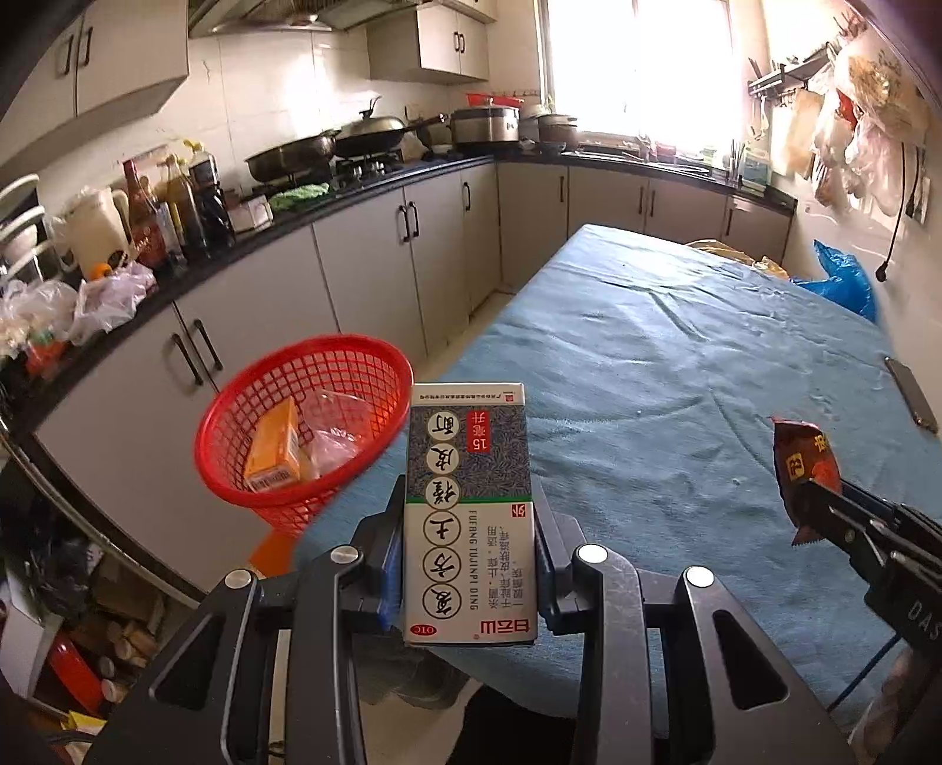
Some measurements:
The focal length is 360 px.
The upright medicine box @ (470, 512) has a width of 3.4 cm.
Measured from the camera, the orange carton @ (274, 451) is 27.8 cm away.
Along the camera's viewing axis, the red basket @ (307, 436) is 33.0 cm out.
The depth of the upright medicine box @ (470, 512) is 9.1 cm.
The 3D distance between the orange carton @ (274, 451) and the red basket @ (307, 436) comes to 5.3 cm.
